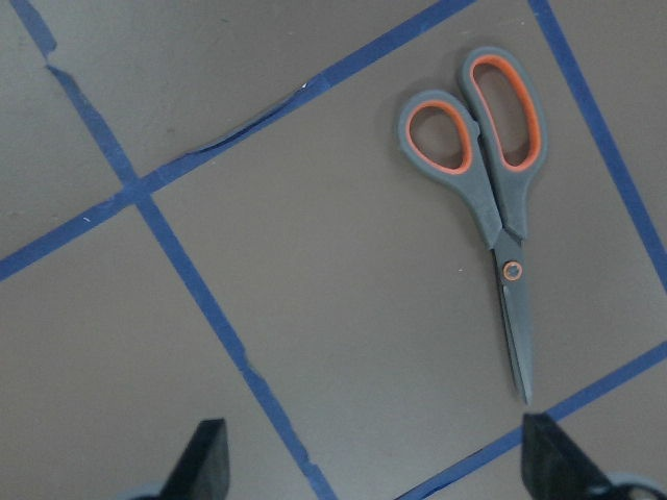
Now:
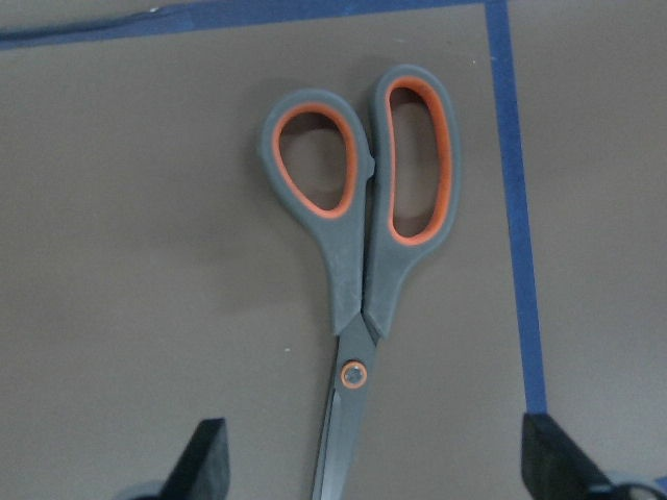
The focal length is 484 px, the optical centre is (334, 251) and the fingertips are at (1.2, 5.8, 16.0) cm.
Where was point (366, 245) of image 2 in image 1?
[491, 181]
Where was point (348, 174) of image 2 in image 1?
[463, 139]
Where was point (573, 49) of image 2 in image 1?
out of view
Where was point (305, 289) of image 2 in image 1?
[459, 225]
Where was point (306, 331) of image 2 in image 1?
[469, 253]
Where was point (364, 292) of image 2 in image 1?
[501, 213]
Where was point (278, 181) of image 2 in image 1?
[419, 162]
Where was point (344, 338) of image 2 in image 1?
[497, 248]
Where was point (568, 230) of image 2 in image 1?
[636, 113]
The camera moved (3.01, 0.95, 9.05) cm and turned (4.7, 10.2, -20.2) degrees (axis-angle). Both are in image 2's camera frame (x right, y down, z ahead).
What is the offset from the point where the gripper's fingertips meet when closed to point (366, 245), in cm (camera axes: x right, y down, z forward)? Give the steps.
Same point in image 1: (491, 181)
Lens distortion: small
With the camera's turn undone = (491, 181) rotated by (-4.7, -10.2, 20.2) degrees = (408, 264)
Parallax in x = 408 − 366 = 42 px
Pixels from centre = 408 − 334 = 74 px
Depth = (focal length × move right − pixels from centre × move ahead) ÷ parallax = (484 × 3.01 − 74 × 9.05) ÷ 42 = (1456.84 − 669.7) ÷ 42 = 787.14 ÷ 42 = 18.7 cm
Right of the camera = (x − centre x) × depth ÷ focal length = (366 − 334) × 18.7 ÷ 484 = 1.2 cm
Down from the camera = (y − centre y) × depth ÷ focal length = (245 − 251) × 18.7 ÷ 484 = -0.2 cm
From the fingertips = (right, down, depth) − fingertips = (1.2, -0.2, 18.7) − (1.2, 5.8, 16.0) = (0.0, -6.0, 2.7) cm
If I closed now, would that point be between the fingertips? no
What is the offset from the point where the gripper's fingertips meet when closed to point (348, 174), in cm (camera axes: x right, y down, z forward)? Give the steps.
Same point in image 1: (463, 139)
Lens distortion: small
With the camera's turn undone = (463, 139) rotated by (-4.7, -10.2, 20.2) degrees = (397, 217)
Parallax in x = 397 − 348 = 49 px
Pixels from centre = 397 − 334 = 63 px
Depth = (focal length × move right − pixels from centre × move ahead) ÷ parallax = (484 × 3.01 − 63 × 9.05) ÷ 49 = (1456.84 − 570.15) ÷ 49 = 886.69 ÷ 49 = 18.1 cm
Right of the camera = (x − centre x) × depth ÷ focal length = (348 − 334) × 18.1 ÷ 484 = 0.5 cm
Down from the camera = (y − centre y) × depth ÷ focal length = (174 − 251) × 18.1 ÷ 484 = -2.9 cm
From the fingertips = (right, down, depth) − fingertips = (0.5, -2.9, 18.1) − (1.2, 5.8, 16.0) = (-0.7, -8.7, 2.1) cm
If I closed now, would that point be between the fingertips? no
